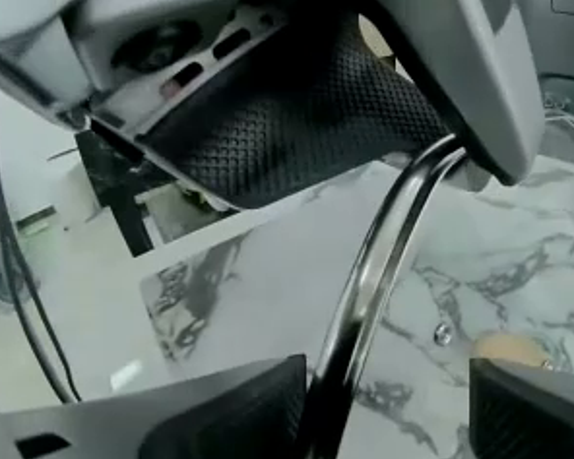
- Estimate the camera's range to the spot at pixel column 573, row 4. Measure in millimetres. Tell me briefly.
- Roughly 301 mm from the viewpoint.
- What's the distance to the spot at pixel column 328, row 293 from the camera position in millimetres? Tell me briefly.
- 318 mm from the camera.
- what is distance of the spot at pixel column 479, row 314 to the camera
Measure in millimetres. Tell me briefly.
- 308 mm, roughly.
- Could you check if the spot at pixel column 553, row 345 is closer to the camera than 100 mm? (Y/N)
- N
